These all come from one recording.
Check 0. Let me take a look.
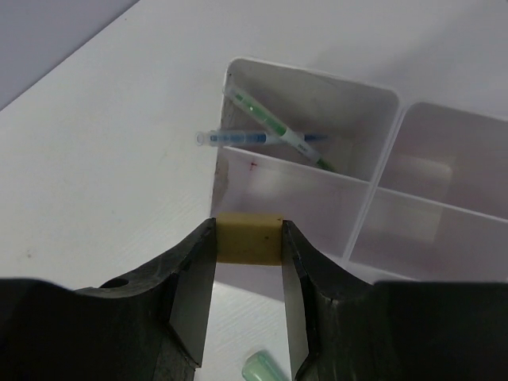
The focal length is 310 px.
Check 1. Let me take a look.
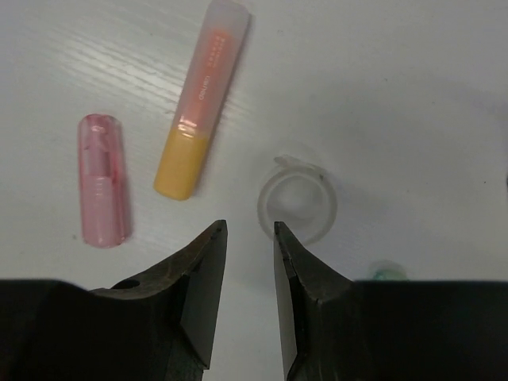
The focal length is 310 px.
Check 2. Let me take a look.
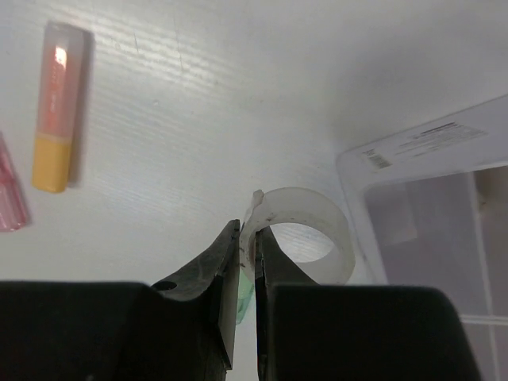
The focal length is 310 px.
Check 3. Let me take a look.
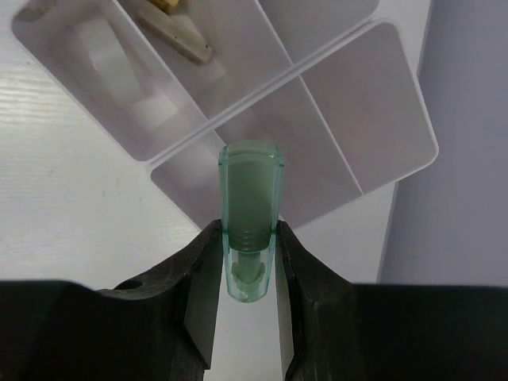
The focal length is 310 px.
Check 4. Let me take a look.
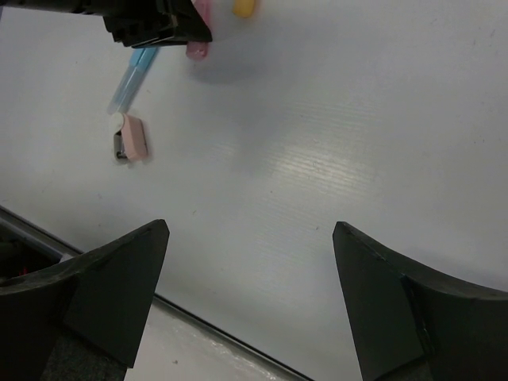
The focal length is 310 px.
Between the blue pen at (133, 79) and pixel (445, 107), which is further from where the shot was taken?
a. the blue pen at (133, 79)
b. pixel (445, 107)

a

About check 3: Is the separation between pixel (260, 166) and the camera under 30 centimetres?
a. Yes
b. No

a

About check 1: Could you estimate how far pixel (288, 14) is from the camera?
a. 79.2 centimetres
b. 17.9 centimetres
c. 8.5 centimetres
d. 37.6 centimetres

b

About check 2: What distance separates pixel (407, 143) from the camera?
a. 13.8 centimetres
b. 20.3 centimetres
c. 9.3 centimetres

b

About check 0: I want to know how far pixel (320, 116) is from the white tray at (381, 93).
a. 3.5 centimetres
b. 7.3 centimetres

b

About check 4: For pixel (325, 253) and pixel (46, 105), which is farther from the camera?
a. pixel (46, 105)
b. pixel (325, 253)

a

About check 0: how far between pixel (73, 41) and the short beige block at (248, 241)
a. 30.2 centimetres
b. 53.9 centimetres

a

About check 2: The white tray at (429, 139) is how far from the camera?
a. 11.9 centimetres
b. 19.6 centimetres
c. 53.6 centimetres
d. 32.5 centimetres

b

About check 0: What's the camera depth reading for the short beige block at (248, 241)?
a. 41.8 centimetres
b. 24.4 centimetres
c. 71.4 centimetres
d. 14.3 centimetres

d

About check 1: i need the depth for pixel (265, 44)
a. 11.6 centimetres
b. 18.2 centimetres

b

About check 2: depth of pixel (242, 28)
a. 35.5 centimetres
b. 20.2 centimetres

b

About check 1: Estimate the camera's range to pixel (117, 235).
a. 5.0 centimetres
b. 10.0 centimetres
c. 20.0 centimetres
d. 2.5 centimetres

c

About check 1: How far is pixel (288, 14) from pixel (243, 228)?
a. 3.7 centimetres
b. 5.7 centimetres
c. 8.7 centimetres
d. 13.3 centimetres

d

